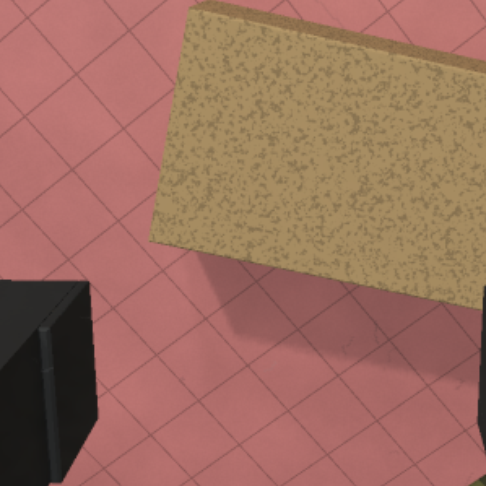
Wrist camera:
**Question:** Next target the box at <355, 155>: what gripper-frame move gets the fingertips there?
**Answer:** 1.1 cm right, 0.6 cm up and 11.3 cm forward to get there.

**Question:** In gripper-forward terms, how far away is point <468, 51> from the tips?
**Answer:** About 14.9 cm along the axis.

**Question:** Moving forward 6.6 cm along where it's aimed, does the hand stay short of point <184, 452>? (Y/N)
**Answer:** Y.

**Question:** To aim straight at point <468, 51>, how far up or down in the gripper's frame should the gripper travel?
**Answer:** Should be 3.3 cm up.

**Question:** Please say whether point <468, 51> lies to the right of the robot's hand. (Y/N)
**Answer:** Y.

